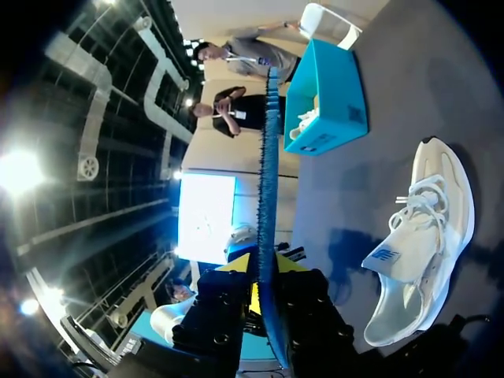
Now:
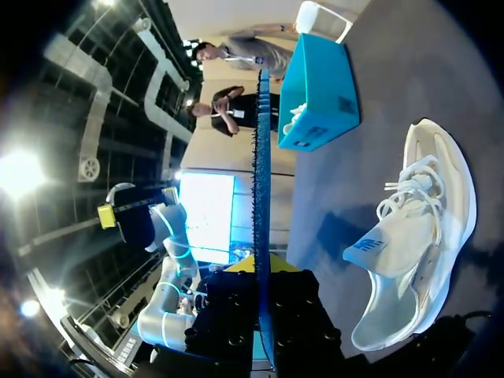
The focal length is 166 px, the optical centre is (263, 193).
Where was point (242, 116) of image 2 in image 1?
[243, 117]
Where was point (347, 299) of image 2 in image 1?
[353, 300]
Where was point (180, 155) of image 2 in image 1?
[180, 155]
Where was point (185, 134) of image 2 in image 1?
[184, 133]
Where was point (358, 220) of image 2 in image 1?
[364, 225]
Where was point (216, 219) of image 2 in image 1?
[217, 220]
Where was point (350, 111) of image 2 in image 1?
[359, 120]
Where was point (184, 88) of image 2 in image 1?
[184, 87]
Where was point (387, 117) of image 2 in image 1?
[395, 129]
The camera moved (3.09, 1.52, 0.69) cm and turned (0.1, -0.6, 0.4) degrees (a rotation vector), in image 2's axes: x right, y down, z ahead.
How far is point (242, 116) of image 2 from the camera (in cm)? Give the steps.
Match in image 1: (243, 117)
Lens distortion: too large to triangulate
Depth ≈ 166.9 cm
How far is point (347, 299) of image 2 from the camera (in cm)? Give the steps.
Match in image 1: (353, 300)
Lens distortion: too large to triangulate
Depth ≈ 30.0 cm
